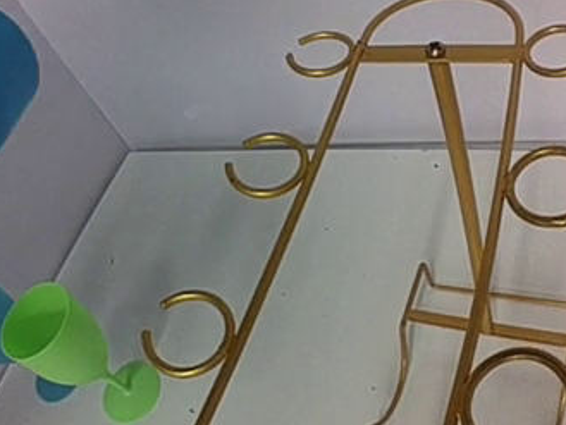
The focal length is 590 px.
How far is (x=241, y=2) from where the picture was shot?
62.1 centimetres

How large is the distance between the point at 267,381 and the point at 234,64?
0.37 metres

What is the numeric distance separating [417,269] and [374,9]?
0.875 ft

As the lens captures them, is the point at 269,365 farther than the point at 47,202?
No

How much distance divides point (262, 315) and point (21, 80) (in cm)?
40.5

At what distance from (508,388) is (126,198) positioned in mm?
587

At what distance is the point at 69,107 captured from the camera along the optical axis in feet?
2.67

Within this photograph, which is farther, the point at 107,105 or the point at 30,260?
the point at 107,105

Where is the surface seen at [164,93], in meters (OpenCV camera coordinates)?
(-0.162, -0.162, 0.788)

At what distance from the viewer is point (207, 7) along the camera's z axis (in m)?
0.64

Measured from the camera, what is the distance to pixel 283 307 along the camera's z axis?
618 millimetres

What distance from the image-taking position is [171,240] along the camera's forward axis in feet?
2.47

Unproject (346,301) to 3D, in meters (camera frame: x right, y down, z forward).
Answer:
(0.064, 0.090, 0.593)

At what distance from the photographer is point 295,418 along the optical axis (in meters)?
0.53

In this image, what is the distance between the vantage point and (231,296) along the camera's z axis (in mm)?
653

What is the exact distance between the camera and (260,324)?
61.6 centimetres

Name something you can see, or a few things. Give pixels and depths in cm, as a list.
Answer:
- rack [436, 50]: 25.5 cm
